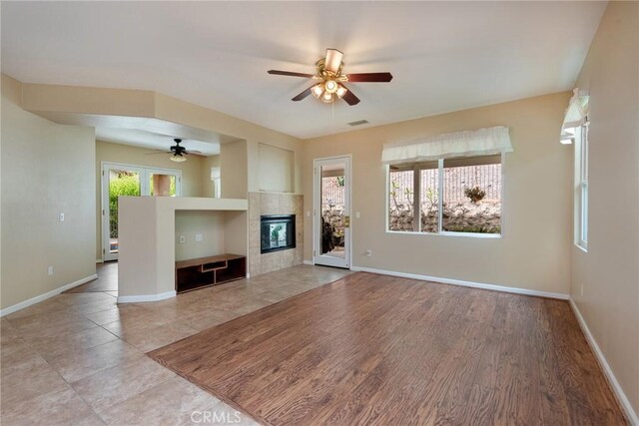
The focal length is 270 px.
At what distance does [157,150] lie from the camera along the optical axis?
711 centimetres

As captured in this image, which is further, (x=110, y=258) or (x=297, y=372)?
(x=110, y=258)

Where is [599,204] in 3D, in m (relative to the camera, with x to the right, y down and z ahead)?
(2.32, -0.07, 2.28)

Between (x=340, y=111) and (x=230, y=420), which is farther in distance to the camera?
(x=340, y=111)

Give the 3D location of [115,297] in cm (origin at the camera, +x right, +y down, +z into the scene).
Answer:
(-286, 119, 385)

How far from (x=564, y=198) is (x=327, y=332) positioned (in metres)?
3.53

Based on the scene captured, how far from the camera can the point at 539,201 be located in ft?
12.4

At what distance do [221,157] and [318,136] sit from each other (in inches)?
81.1

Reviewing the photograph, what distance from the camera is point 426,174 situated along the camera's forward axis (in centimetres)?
478

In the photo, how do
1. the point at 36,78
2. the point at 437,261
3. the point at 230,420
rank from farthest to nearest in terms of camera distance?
1. the point at 437,261
2. the point at 36,78
3. the point at 230,420

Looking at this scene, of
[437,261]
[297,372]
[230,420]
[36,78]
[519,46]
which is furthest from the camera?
[437,261]

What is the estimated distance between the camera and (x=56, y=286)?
3.99 metres

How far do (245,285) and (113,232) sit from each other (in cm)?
433

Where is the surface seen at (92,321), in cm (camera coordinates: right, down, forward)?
(-250, 120, 302)

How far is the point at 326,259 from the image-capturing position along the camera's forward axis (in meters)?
5.92

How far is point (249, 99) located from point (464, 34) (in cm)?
272

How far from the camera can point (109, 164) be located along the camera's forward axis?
6.48 meters

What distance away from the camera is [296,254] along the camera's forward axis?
6.05 m

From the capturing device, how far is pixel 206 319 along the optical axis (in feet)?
10.1

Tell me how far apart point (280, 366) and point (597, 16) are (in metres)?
3.78

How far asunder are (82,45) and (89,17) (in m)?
0.54

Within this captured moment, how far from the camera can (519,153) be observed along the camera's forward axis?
3.90 metres
